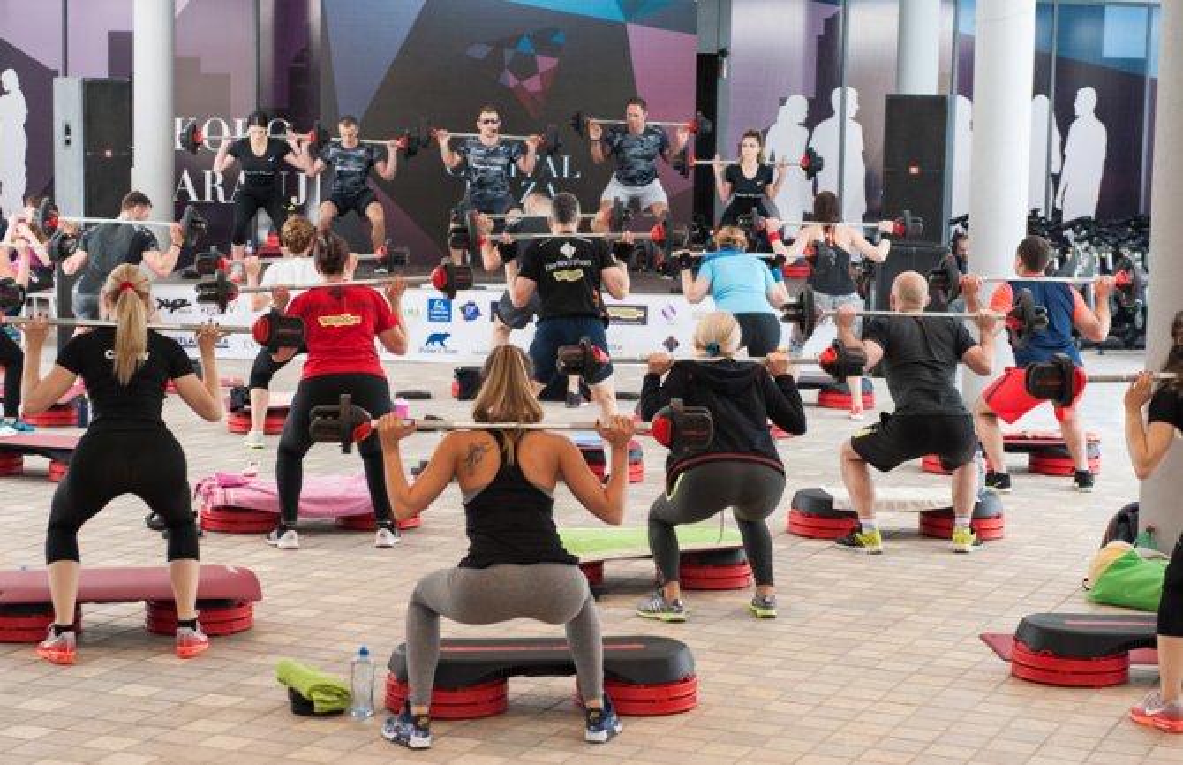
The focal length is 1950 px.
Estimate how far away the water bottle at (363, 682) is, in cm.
703.1
